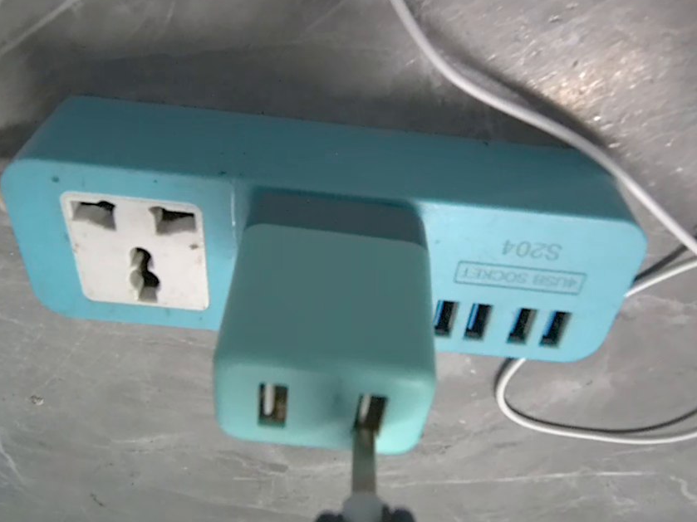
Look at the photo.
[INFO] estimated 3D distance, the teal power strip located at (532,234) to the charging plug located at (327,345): 6.3 centimeters
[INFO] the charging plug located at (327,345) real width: 3.9 centimeters
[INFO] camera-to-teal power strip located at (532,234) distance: 13.6 centimeters
